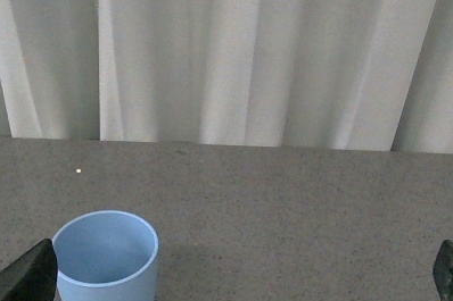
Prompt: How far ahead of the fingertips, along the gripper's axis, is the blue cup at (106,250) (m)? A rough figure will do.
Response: 0.22 m

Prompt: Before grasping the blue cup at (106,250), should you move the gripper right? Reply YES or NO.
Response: NO

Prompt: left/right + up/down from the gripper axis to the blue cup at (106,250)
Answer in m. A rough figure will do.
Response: left: 0.09 m, down: 0.19 m

